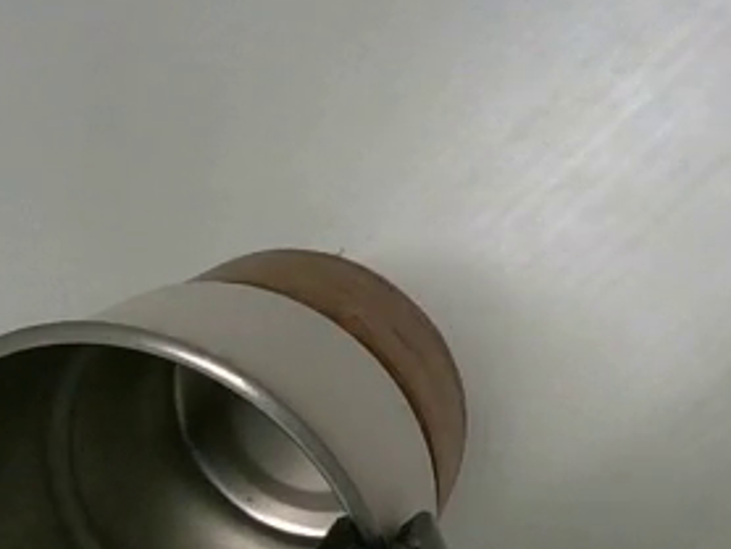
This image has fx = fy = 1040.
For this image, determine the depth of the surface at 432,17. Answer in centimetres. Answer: Depth: 26.2 centimetres.
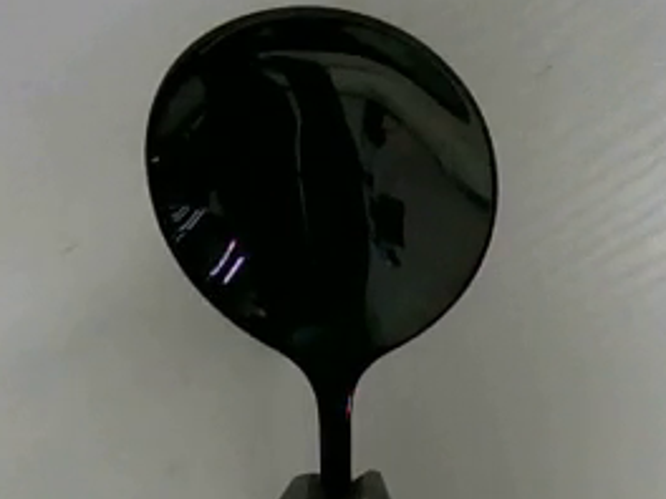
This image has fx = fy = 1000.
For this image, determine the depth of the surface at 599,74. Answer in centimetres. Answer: Depth: 15.4 centimetres.
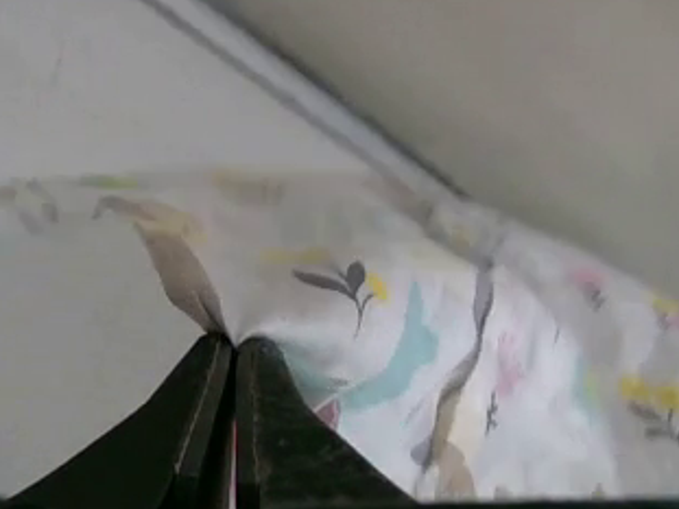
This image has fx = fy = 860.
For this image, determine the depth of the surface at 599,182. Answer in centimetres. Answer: Depth: 63.8 centimetres.
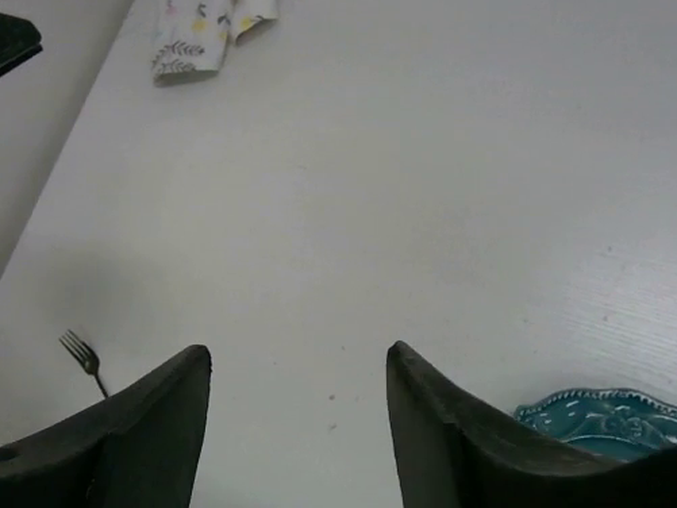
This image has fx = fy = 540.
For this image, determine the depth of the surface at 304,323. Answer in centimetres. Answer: Depth: 53.0 centimetres.
